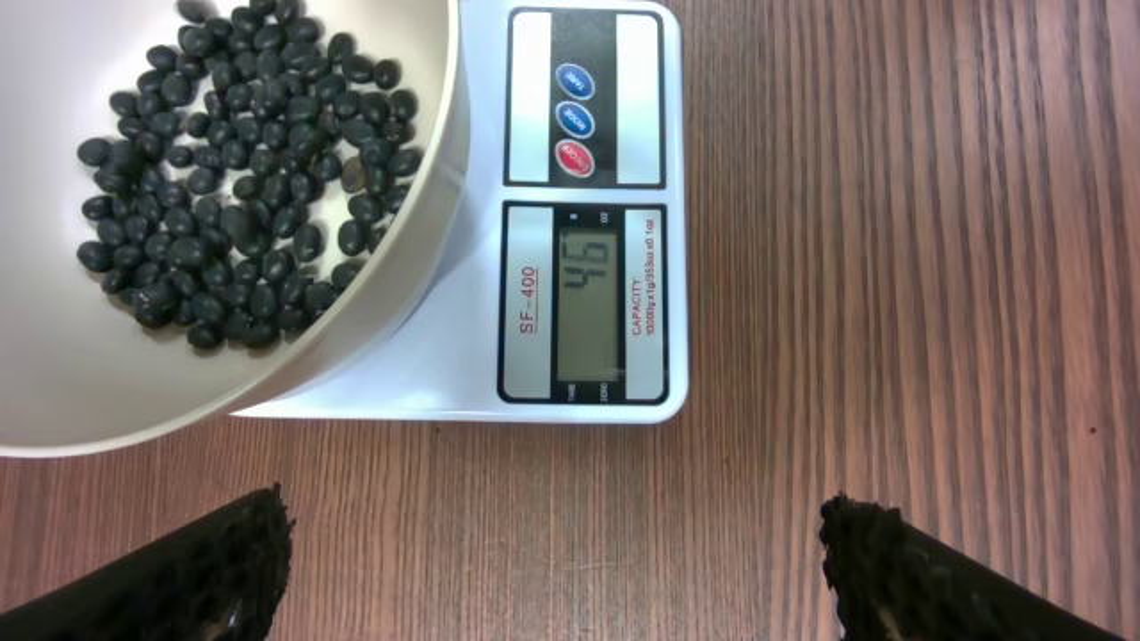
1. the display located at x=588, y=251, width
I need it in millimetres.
20 mm
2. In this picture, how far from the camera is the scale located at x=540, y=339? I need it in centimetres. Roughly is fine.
19 cm
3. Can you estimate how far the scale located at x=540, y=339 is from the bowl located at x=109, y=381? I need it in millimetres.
124 mm
